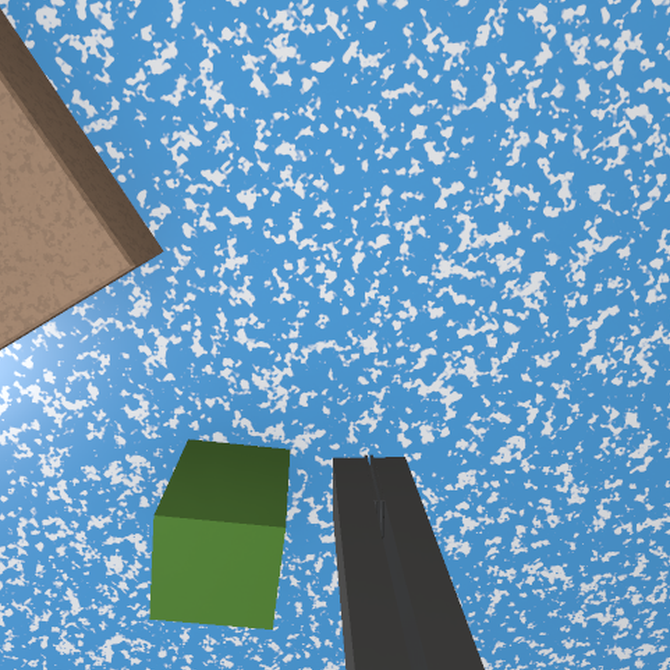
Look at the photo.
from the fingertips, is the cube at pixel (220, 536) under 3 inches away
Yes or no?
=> yes
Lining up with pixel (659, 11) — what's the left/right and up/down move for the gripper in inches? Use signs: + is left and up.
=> -2.9, 4.7
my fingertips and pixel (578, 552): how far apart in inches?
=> 3.8
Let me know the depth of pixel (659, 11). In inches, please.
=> 4.4
